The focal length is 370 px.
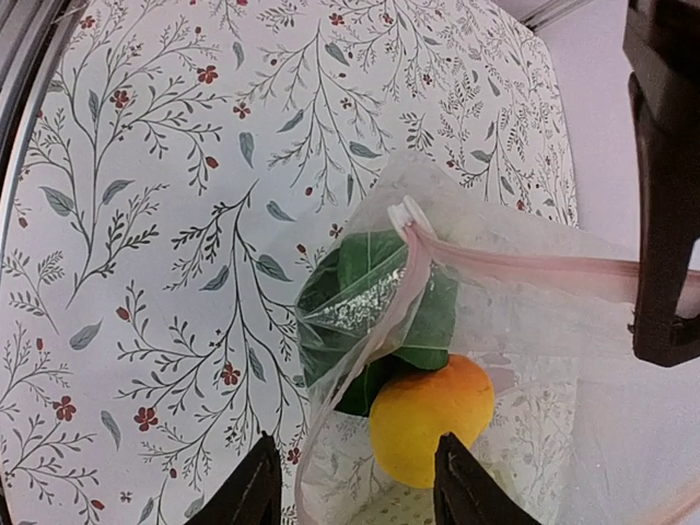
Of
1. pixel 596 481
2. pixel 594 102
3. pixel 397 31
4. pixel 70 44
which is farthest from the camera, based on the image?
pixel 594 102

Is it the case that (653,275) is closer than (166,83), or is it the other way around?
(653,275)

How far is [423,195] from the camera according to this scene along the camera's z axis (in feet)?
1.156

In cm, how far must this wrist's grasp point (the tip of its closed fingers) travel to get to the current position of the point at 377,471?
26.0

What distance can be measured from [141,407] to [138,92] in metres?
0.242

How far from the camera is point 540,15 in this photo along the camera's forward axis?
1.901 feet

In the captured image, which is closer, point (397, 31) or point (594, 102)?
point (397, 31)

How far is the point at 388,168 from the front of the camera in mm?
345

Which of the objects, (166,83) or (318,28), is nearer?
(166,83)

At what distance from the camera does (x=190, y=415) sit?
0.242m

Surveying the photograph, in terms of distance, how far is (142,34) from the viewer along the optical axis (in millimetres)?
246

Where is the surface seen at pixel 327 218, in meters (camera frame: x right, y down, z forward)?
(-0.021, -0.035, 0.315)

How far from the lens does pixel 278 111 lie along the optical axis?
0.303 metres

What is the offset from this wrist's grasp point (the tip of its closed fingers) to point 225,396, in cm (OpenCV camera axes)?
(-9.6, 5.0, 16.3)

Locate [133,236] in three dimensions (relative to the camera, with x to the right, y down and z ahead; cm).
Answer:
(-15.7, -1.6, 23.7)

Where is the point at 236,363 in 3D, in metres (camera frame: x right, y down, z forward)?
(-0.087, 0.078, 0.264)

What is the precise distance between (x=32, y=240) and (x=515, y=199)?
0.512 meters

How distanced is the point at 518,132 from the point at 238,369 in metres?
0.469

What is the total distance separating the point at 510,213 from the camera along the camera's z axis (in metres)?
0.418

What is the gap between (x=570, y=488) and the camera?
1.543 ft

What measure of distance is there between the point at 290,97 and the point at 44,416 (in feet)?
1.079

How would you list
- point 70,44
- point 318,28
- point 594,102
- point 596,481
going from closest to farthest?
point 70,44 < point 318,28 < point 596,481 < point 594,102

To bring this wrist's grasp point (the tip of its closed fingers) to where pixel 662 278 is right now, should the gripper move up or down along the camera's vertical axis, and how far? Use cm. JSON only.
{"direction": "up", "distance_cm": 4.8}

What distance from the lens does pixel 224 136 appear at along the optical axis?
0.911 feet

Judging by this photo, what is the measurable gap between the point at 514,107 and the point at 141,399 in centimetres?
56.9

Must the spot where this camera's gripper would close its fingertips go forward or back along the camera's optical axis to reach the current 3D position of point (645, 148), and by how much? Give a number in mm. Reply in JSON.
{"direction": "back", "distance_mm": 50}

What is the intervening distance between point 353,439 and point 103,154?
310 mm
